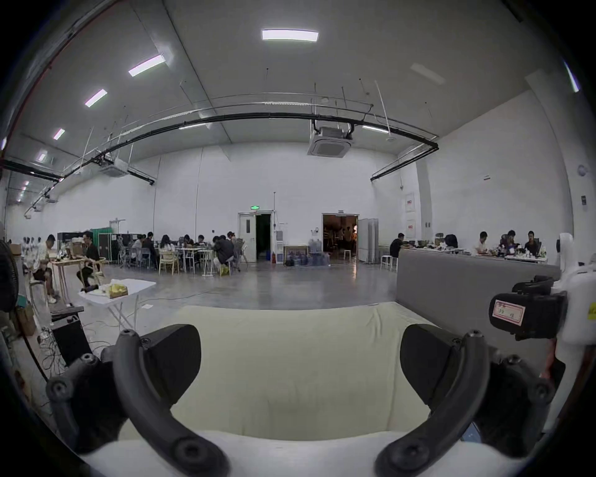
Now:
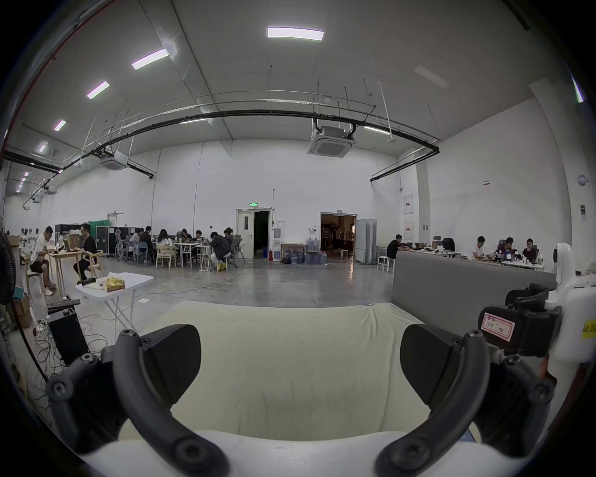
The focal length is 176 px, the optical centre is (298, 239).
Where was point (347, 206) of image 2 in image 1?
[348, 205]
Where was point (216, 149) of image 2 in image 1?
[216, 153]
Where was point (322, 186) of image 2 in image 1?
[323, 187]
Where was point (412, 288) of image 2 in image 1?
[416, 285]
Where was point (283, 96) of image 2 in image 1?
[280, 99]
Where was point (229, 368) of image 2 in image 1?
[233, 371]
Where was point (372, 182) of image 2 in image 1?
[372, 181]
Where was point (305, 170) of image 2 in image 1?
[305, 172]
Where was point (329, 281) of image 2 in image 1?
[333, 281]
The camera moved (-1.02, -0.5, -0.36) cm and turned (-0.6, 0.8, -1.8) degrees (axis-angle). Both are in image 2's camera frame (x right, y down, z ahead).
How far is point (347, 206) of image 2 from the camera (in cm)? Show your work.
Same point in image 1: (348, 205)
Lens distortion: small
With the camera's turn undone = (348, 205) rotated by (0.6, -0.8, 1.8) degrees = (347, 205)
Shift in y = 205 - 206 = -1 px, too small to triangulate
Depth by eye ~ 723.4 cm
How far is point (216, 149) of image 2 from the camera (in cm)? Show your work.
Same point in image 1: (216, 153)
Lens distortion: too large to triangulate
Depth by eye ~ 654.8 cm
